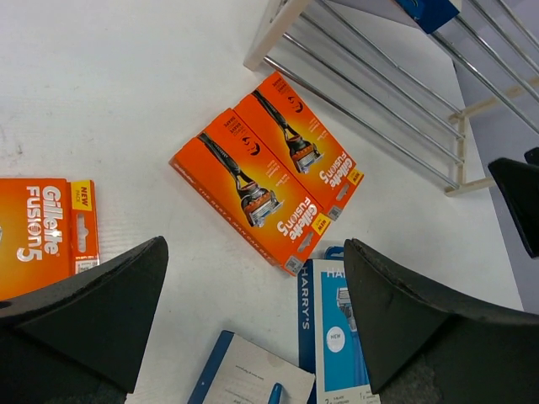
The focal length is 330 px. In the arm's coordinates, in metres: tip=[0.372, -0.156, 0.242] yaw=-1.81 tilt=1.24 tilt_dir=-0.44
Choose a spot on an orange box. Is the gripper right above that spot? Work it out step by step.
Orange box: at (274, 111)
Going straight down, the gripper lands at: (154, 277)
Error right in the image ≈ 0.121 m
Error up in the image ≈ 0.216 m
Image right, in the arm's axes = (cos(yaw), sin(yaw)) = (cos(-1.81), sin(-1.81)) = (-0.237, -0.972)
Image up, in the arm's axes = (-sin(yaw), cos(yaw)) = (0.972, -0.237)
Move = error right × image right + error up × image up = 0.121 × (-0.237, -0.972) + 0.216 × (0.972, -0.237) = (0.181, -0.169) m
New position = tip + move = (0.372, -0.156) + (0.181, -0.169) = (0.553, -0.325) m
Length of the move = √(0.181² + (-0.169)²) = 0.248 m
Lined up (within 0.02 m)? 0.248 ≥ 0.02, so no
